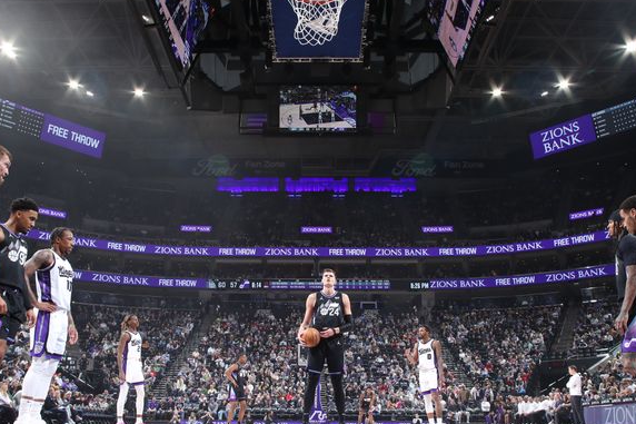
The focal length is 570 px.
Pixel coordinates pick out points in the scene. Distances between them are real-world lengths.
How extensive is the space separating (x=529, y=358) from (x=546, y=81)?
1197cm

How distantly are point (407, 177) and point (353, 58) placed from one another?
2069 cm

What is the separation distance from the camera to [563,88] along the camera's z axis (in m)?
22.7

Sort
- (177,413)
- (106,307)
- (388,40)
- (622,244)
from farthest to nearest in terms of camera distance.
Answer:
(106,307) → (177,413) → (388,40) → (622,244)

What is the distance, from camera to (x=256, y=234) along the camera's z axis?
34032mm

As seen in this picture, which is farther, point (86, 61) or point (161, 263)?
point (161, 263)

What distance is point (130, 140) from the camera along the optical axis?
30.0 metres

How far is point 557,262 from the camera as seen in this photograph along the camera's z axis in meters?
31.6

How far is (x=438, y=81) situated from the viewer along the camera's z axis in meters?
18.2

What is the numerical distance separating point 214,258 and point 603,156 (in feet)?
71.1

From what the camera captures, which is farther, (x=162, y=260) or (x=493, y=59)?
(x=162, y=260)

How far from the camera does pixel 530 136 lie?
84.2 ft

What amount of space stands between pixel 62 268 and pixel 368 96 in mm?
12447

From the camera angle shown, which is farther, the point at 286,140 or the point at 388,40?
the point at 286,140

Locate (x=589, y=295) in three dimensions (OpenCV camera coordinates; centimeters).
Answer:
(1417, 436, 2943)

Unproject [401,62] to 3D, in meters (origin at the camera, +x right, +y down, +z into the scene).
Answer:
(3.07, -5.43, 21.10)

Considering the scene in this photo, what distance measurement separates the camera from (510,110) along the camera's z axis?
26.6 metres

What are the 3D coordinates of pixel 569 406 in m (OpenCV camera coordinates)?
(7.08, 5.47, 15.68)

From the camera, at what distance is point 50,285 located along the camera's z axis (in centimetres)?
588

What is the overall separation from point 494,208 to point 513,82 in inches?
467

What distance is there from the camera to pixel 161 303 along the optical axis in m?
31.9

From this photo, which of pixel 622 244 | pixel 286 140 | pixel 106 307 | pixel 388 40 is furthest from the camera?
pixel 106 307

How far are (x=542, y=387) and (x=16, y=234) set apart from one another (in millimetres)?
23935
